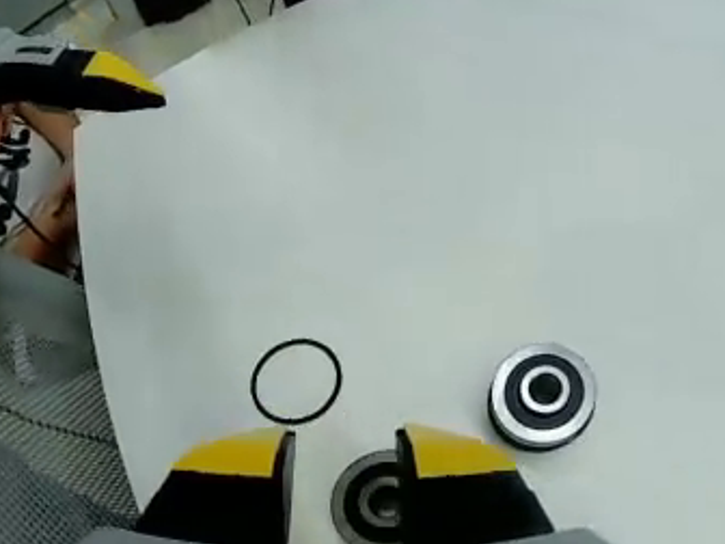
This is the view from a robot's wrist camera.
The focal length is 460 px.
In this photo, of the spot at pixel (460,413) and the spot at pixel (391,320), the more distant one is the spot at pixel (391,320).
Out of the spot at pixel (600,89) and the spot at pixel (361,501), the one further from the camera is the spot at pixel (600,89).
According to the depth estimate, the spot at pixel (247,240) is 10.6 inches from the camera.
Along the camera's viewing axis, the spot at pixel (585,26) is 13.5 inches out.
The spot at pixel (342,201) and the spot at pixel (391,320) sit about 3.5 inches from each other.
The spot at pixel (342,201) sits 10.7 inches from the camera.
